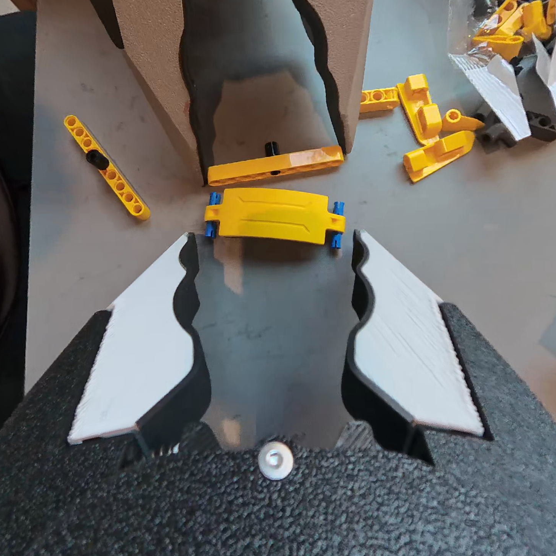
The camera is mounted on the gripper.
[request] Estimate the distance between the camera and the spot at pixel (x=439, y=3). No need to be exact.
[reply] roughly 7 in
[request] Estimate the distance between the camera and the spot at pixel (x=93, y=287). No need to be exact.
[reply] roughly 6 in
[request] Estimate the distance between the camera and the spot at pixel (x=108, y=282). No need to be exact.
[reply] roughly 6 in
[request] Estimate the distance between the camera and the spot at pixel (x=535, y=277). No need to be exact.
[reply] roughly 6 in
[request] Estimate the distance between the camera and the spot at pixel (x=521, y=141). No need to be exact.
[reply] roughly 6 in
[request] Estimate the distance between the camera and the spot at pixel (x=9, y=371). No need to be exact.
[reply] roughly 10 in
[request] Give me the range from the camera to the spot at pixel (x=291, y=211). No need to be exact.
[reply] roughly 6 in
